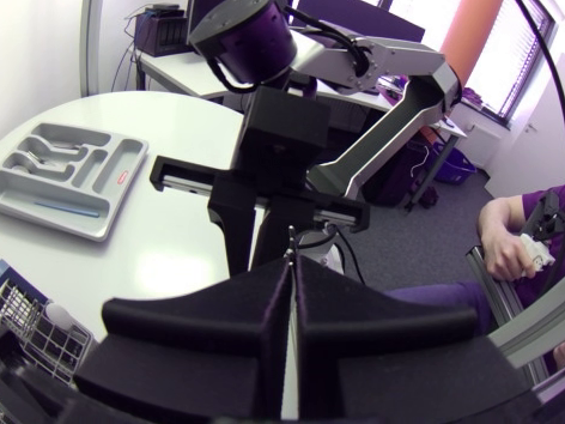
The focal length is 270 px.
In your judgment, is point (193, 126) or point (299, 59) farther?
point (193, 126)

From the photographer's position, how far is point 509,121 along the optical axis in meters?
2.546

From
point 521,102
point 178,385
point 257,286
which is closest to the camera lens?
point 178,385

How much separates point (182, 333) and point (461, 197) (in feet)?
9.597

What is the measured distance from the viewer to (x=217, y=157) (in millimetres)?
638

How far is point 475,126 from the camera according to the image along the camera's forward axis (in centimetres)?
243.8

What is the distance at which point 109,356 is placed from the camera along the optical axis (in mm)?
36

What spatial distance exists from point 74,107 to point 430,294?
121.0 centimetres

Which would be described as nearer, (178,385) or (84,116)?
(178,385)

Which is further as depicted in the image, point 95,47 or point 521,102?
point 521,102

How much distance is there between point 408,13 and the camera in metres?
1.821

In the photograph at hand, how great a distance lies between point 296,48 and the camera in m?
0.169

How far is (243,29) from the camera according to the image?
13.1 cm

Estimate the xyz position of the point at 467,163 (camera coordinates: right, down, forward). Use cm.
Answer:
(202.9, -49.9, 244.8)

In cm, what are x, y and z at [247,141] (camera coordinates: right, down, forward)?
(-2.0, -3.9, 14.9)

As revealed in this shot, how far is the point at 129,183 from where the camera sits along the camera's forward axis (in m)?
0.475

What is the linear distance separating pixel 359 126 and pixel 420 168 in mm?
906

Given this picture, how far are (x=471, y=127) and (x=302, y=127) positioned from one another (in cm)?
333.8

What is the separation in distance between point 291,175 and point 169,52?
131.4 centimetres

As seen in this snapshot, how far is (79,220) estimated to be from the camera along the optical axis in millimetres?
407

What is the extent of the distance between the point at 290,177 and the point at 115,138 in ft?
1.794

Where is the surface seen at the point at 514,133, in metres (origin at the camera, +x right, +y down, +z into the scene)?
(2.974, -0.946, 2.434)

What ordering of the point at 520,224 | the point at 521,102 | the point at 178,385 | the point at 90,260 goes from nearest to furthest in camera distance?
the point at 178,385, the point at 90,260, the point at 520,224, the point at 521,102
